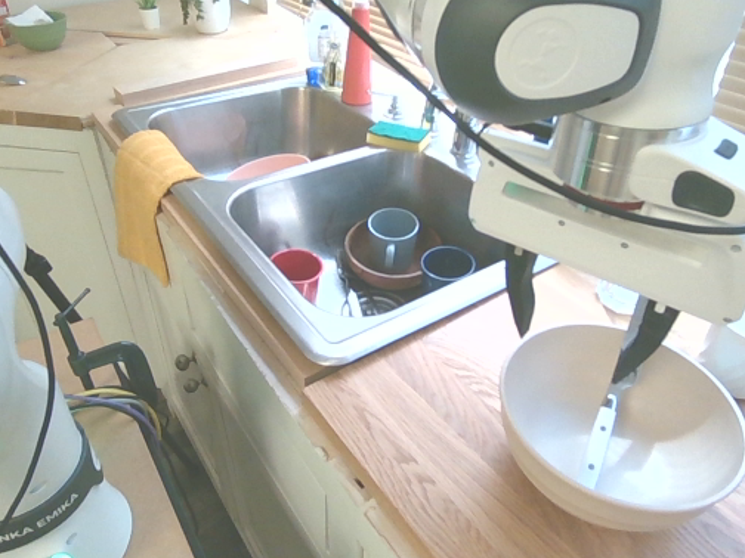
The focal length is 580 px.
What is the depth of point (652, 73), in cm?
30.8
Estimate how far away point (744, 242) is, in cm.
33.0
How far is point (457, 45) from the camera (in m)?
0.283
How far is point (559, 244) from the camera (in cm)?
42.3
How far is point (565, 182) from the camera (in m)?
0.397
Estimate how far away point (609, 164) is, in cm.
34.4
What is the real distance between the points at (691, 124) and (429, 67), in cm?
15.0
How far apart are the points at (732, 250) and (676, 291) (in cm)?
4.8
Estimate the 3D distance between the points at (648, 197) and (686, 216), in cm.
2.5
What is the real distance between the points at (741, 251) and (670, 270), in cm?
4.7
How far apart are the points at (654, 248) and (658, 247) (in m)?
0.003
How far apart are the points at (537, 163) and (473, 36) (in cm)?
15.3
